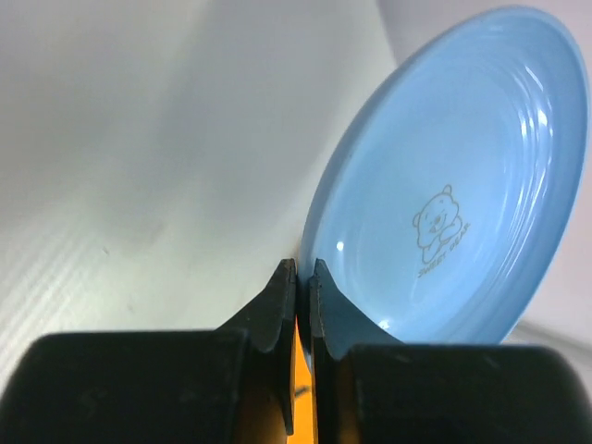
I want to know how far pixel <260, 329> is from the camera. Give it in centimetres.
7.8cm

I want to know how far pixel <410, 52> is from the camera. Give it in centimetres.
32.6cm

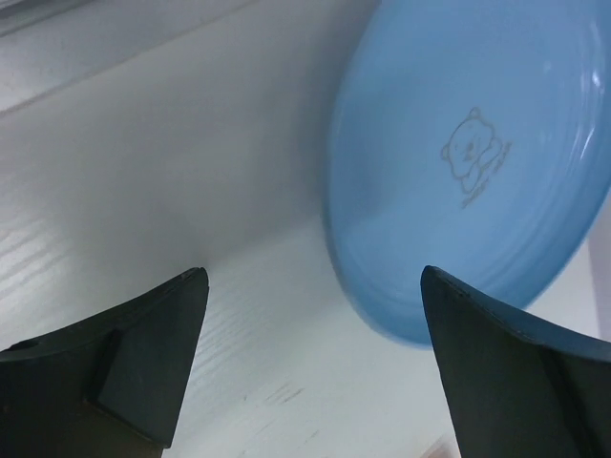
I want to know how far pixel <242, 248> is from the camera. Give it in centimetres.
15.9cm

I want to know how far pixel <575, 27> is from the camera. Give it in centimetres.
20.0cm

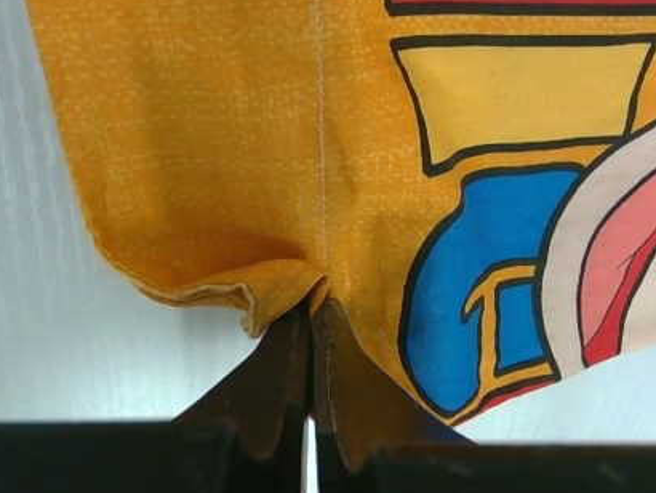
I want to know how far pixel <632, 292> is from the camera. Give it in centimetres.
18.6cm

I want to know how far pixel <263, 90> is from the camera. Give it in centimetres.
11.7cm

